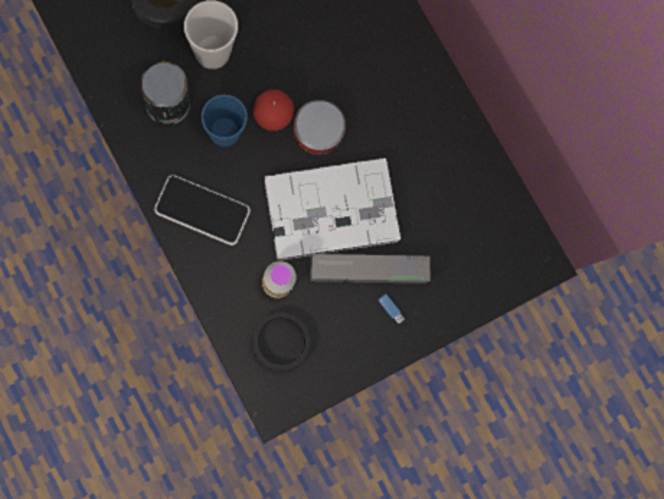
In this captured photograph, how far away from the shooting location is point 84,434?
2.252 metres

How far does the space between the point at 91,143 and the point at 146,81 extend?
3.628ft

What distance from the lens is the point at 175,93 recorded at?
1.342m

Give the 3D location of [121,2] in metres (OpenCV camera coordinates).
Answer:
(-0.359, -0.424, 1.469)

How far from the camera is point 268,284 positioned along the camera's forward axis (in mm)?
1343

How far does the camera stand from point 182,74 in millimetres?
1348

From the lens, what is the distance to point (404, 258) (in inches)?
55.68

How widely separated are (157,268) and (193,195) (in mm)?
964

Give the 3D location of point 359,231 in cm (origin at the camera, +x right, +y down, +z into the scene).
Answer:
(4.3, -2.9, 142.4)

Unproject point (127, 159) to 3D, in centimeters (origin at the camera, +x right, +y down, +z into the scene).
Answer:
(-34.1, -15.1, 142.8)

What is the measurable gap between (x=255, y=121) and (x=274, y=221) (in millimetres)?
180

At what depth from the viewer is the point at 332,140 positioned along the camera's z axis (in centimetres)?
143.5

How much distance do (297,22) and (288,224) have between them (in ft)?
1.169

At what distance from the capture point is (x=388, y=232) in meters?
1.429

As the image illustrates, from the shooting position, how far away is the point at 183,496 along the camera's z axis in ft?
7.405

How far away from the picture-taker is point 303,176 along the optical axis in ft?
4.686
